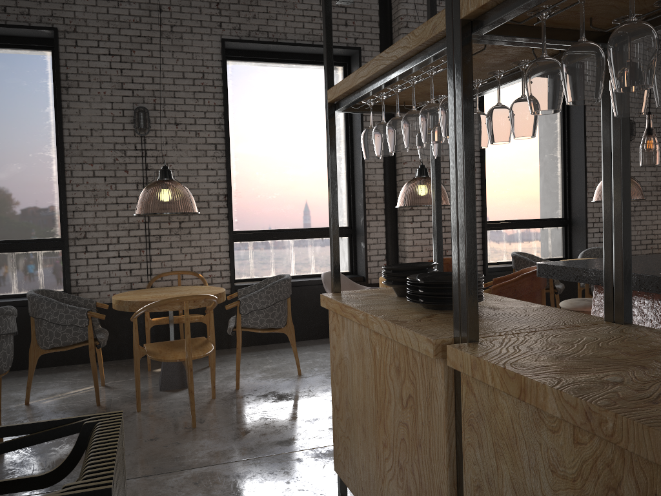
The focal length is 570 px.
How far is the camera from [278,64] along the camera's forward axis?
669 cm

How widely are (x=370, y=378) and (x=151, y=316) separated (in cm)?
421

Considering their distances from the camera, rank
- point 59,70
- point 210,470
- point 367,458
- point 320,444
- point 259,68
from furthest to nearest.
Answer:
1. point 259,68
2. point 59,70
3. point 320,444
4. point 210,470
5. point 367,458

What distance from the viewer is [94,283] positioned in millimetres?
5841

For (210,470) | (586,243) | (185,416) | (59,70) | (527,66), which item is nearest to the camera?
(527,66)

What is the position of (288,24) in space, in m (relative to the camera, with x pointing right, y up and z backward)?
(-0.47, 2.38, -6.41)

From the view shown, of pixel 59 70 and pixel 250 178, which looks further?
pixel 250 178

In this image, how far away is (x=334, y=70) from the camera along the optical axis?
6.91 m

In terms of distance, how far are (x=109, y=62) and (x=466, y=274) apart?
529 cm

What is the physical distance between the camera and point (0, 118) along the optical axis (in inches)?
228

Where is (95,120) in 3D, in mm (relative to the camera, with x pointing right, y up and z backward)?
(-2380, 1174, -5805)

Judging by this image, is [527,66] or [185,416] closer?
[527,66]

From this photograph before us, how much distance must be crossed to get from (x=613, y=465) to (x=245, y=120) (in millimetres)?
5948

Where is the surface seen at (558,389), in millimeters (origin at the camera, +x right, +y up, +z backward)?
(483, -325, -1214)

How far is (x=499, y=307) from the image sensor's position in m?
2.26

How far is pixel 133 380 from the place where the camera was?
16.8 ft

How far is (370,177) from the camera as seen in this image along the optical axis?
22.2 feet

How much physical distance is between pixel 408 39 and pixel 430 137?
0.35 metres

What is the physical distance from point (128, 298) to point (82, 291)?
1.45 m

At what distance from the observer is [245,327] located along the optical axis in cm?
488

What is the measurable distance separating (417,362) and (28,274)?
207 inches

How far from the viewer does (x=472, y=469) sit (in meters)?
1.62

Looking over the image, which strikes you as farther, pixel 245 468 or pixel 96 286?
pixel 96 286
